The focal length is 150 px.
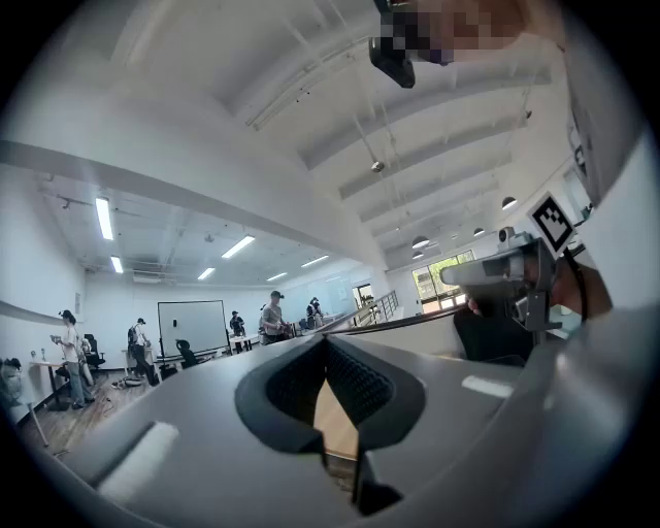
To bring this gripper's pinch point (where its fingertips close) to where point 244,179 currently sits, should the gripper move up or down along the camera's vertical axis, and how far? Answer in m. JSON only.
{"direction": "up", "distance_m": 0.839}

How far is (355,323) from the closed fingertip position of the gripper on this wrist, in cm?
280.9

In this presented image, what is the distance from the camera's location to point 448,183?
12.294 feet

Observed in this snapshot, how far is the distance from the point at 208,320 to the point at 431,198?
6.944 meters

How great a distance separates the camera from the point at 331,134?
2183mm

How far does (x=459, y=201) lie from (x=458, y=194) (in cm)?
30.3

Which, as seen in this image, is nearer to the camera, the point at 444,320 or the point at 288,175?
the point at 444,320

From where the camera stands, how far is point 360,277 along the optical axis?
21.098 feet

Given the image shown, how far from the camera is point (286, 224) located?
166.9 centimetres

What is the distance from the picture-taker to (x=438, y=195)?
171.54 inches

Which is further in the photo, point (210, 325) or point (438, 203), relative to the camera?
point (438, 203)

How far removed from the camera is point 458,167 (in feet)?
10.605

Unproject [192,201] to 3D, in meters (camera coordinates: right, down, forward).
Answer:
(-1.009, -0.453, 0.907)

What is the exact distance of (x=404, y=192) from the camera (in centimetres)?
419.3

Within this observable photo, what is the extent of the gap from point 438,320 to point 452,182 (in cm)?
503.3

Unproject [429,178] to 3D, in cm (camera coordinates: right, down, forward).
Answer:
(296.6, -239.9, 369.4)

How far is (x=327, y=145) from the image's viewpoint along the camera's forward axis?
92.97 inches

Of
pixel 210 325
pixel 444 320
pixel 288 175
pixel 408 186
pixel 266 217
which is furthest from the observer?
pixel 408 186

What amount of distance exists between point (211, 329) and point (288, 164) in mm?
3171

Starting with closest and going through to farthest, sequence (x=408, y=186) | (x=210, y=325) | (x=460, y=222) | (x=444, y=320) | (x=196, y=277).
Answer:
(x=444, y=320), (x=210, y=325), (x=408, y=186), (x=196, y=277), (x=460, y=222)

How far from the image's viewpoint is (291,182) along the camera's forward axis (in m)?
2.011

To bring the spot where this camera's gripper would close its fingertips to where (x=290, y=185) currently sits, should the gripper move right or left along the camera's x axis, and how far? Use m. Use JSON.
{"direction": "left", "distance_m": 0.507}

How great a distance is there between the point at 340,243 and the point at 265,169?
1832 mm

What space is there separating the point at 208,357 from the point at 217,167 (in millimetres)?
3174

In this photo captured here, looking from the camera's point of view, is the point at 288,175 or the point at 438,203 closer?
the point at 288,175

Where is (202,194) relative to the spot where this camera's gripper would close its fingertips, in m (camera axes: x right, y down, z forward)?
(-0.904, -0.542, 0.784)

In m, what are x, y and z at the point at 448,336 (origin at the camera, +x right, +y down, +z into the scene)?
(0.835, 0.518, 0.849)
